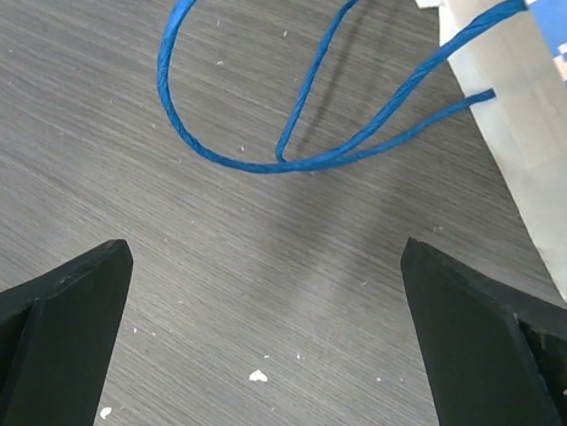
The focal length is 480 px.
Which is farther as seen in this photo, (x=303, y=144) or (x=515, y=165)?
(x=303, y=144)

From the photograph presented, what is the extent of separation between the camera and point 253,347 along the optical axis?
0.915 feet

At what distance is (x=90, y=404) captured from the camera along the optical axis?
0.393 feet

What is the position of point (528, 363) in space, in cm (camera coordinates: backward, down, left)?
(-8.0, 2.5, -4.0)

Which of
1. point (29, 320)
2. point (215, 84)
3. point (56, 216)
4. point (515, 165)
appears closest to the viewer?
point (29, 320)

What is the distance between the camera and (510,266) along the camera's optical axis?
0.244m

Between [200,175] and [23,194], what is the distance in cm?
13.3

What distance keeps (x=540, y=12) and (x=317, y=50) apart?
16.4 centimetres

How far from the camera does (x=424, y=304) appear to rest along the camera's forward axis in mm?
133

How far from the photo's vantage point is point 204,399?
287 millimetres

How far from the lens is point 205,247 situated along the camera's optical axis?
286mm

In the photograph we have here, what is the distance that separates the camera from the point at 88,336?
0.117 meters

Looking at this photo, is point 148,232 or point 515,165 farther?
point 148,232

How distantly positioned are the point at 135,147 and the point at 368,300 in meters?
0.169

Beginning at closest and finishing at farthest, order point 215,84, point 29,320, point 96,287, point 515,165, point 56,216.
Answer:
point 29,320
point 96,287
point 515,165
point 215,84
point 56,216

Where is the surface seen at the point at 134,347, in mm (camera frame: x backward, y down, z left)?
(-299, 83, 93)

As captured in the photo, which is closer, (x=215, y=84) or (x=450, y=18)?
(x=450, y=18)

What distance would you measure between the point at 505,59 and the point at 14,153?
1.024 ft

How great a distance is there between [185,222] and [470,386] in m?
0.213

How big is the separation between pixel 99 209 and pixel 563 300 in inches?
10.57

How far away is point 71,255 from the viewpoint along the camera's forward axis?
311mm

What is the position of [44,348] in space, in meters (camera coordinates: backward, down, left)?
(-0.095, 0.027, 0.048)

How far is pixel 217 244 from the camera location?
0.285 meters
